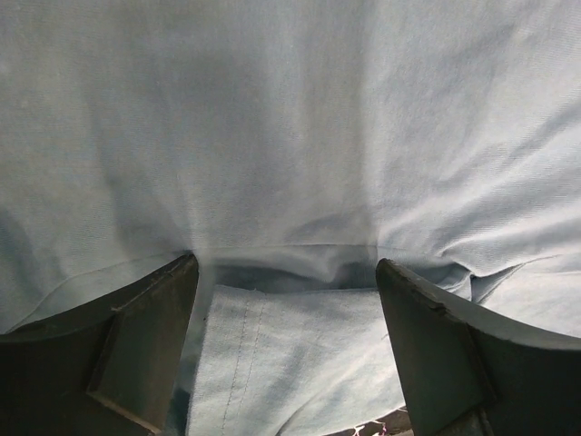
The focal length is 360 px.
Looking at the surface at (69,136) and the surface at (182,214), what sits nearer the lens is the surface at (69,136).
Ranking the surface at (535,319) and the surface at (370,335) by depth, the farther comes out as the surface at (535,319).
A straight line from the surface at (304,244) to the surface at (182,214) would be 0.05m long.
From the lens, the surface at (134,144) is about 0.12m away.
From the surface at (134,144) to the surface at (370,335) it is 0.14m.
The picture puts the surface at (304,244) at a depth of 0.16m.
From the viewpoint of this photo, the surface at (567,56) is 0.13m away.
